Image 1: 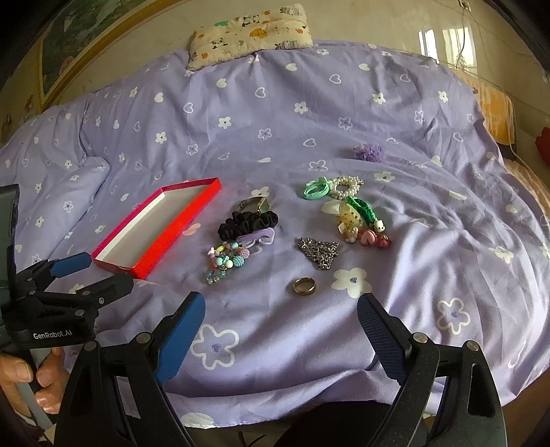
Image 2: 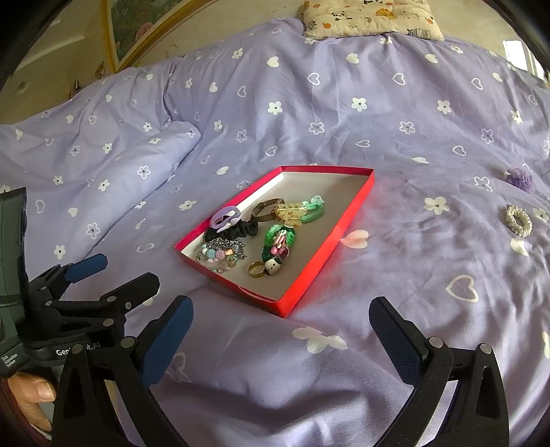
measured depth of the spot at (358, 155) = 413 millimetres
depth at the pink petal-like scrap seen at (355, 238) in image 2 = 247 millimetres
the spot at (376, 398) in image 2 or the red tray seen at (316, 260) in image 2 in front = the spot at (376, 398) in image 2
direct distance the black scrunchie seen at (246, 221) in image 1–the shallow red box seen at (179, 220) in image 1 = 145 millimetres
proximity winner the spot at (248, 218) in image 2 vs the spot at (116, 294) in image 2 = the spot at (116, 294) in image 2
